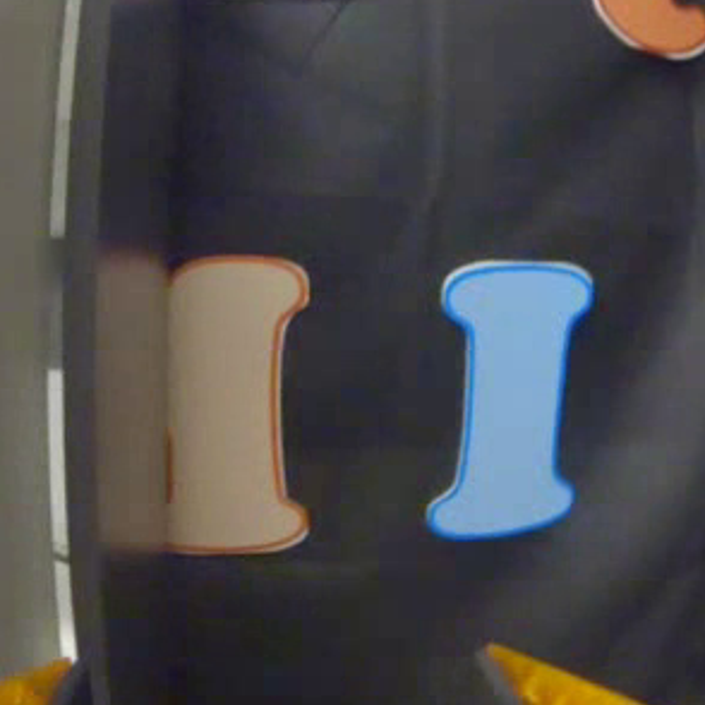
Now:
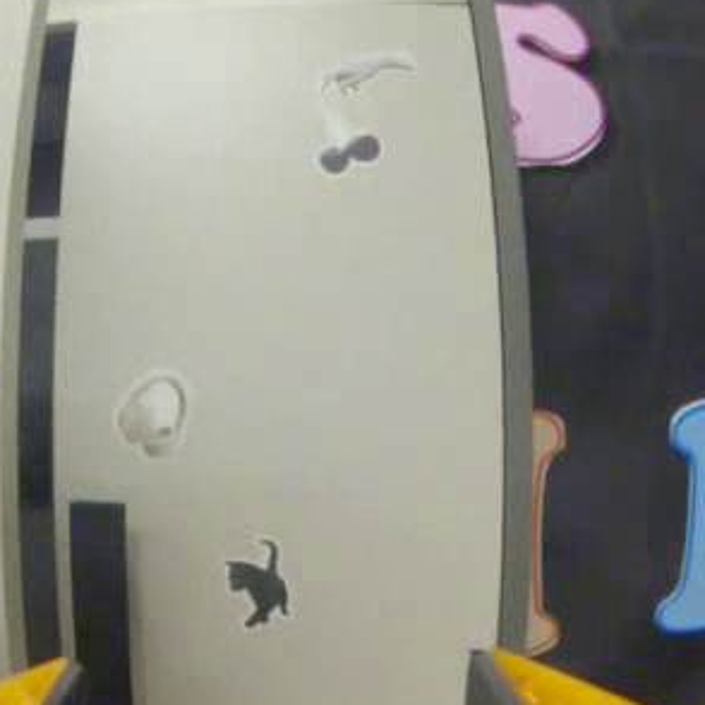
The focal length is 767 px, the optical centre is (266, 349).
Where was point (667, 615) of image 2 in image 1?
[442, 516]
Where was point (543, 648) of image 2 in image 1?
[287, 544]
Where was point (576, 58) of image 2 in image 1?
out of view
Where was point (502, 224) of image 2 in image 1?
[86, 1]
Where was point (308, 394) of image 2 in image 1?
out of view
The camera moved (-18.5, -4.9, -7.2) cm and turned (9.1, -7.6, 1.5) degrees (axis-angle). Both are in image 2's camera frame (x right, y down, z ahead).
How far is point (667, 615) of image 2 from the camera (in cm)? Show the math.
Match in image 1: (442, 516)
Lens distortion: too large to triangulate
Depth ≈ 75.8 cm
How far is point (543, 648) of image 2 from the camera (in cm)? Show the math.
Match in image 1: (287, 544)
Lens distortion: too large to triangulate
Depth ≈ 76.7 cm
